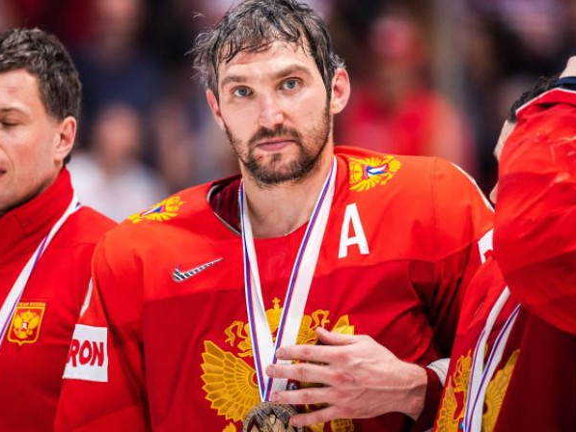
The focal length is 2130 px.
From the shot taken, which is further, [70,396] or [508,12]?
[508,12]

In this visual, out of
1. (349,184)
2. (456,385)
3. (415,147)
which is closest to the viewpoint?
(456,385)

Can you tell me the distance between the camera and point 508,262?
4581 mm

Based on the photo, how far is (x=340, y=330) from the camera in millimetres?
5926

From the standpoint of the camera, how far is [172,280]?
6.28 meters

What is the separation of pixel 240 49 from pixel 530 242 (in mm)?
1894

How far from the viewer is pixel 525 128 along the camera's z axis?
475cm

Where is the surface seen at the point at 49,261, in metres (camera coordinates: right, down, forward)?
(-0.79, 0.15, 7.04)

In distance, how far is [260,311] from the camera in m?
6.07

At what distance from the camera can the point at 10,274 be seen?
7087mm

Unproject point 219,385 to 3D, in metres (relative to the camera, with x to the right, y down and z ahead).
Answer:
(-0.19, 0.48, 5.98)

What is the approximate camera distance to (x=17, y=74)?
7.12 metres

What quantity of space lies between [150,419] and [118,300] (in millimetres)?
381

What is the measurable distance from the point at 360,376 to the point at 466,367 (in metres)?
0.35

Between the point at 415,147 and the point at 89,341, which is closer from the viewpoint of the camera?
the point at 89,341

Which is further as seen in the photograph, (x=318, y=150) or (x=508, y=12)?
(x=508, y=12)

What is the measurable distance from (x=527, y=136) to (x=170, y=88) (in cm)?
925

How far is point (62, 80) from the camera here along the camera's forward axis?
736 cm

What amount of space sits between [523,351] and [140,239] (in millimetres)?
1927

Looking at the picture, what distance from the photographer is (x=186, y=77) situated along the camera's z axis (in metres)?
14.0

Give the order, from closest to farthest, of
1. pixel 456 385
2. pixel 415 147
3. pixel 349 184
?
pixel 456 385 → pixel 349 184 → pixel 415 147

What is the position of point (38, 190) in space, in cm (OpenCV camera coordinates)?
(-85, -9, 723)

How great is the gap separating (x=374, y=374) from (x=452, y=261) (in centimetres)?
63
